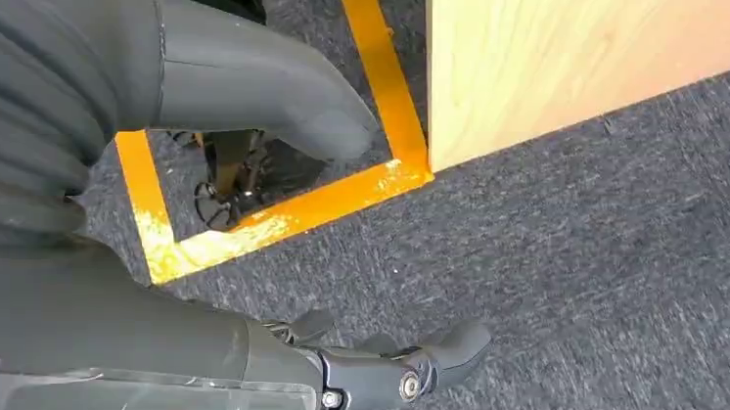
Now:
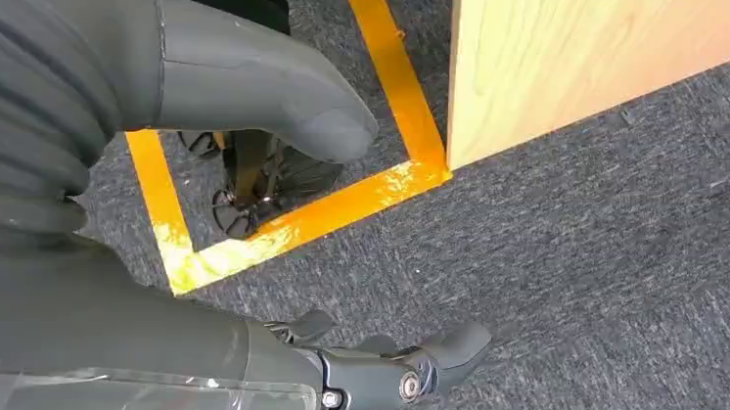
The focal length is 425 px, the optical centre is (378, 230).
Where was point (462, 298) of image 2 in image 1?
[437, 300]
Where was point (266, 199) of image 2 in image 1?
[248, 193]
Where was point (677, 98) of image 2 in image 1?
[660, 111]
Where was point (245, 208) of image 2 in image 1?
[226, 201]
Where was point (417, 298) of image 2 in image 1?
[394, 298]
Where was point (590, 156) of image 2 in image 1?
[571, 164]
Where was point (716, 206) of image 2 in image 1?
[690, 220]
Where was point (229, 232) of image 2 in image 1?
[210, 224]
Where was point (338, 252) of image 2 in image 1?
[317, 249]
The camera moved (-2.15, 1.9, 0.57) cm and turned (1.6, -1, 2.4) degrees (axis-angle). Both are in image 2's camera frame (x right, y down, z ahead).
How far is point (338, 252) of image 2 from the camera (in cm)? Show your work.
Match in image 1: (317, 249)
Lens distortion: small
Without the rotation = (317, 249) rotated by (-1.6, 1, -2.4) degrees = (326, 263)
Shift in x = 326 − 338 = -12 px
Pixels from centre = 326 − 378 = -52 px
Depth = (focal length × move right − pixels from centre × move ahead) / shift = (425 × (-2.15) − (-52) × 0.57) / (-12) = (-913.75 − (-29.64)) / (-12) = -884.11 / (-12) = 73.7 cm
